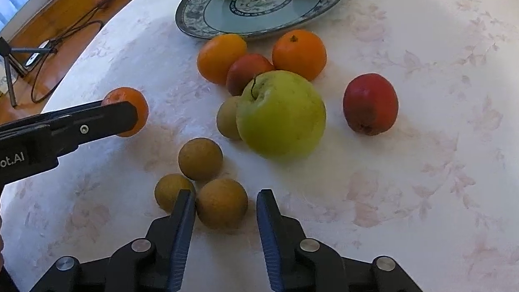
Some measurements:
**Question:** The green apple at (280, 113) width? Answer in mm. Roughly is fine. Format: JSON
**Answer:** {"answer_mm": 42}

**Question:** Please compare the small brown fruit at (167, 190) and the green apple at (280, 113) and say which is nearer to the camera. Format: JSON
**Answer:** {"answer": "green apple"}

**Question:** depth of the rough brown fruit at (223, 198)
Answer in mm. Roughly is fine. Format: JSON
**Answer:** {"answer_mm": 115}

